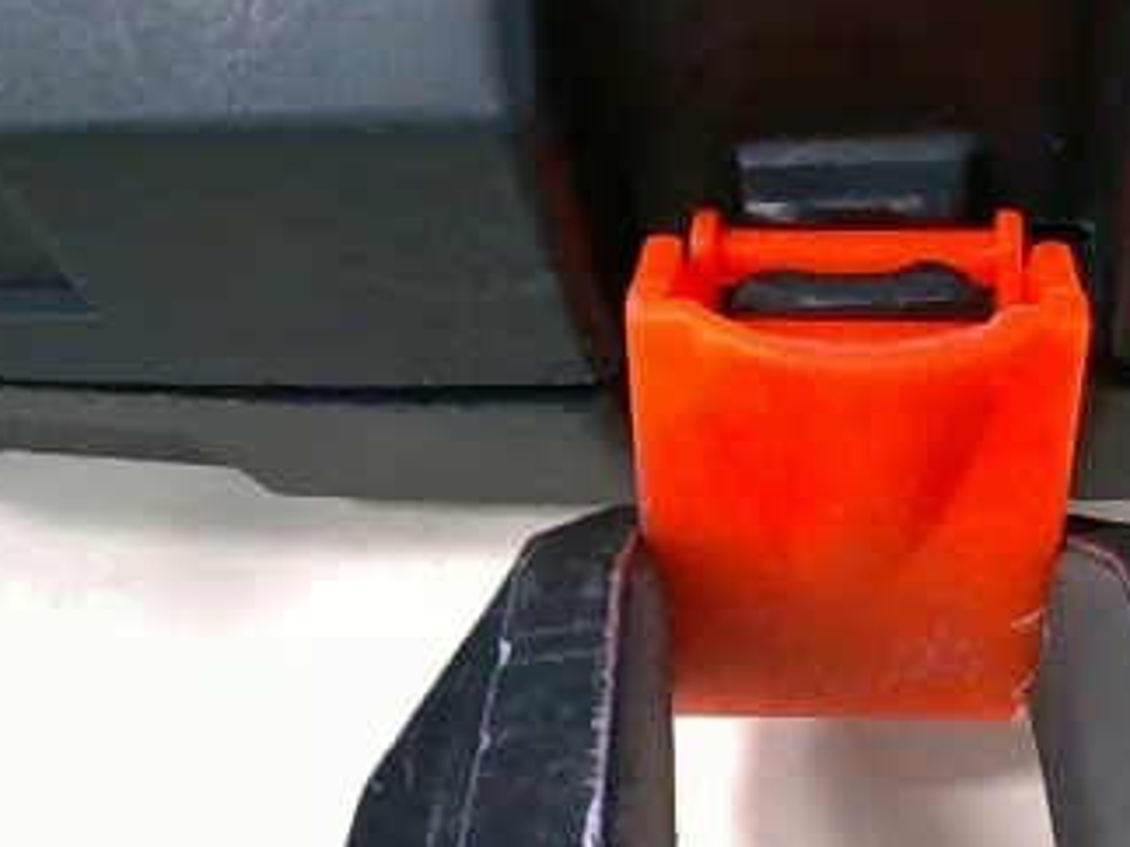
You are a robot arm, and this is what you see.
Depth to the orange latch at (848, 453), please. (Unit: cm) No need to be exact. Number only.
9

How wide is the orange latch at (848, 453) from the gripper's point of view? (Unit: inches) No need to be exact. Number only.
1

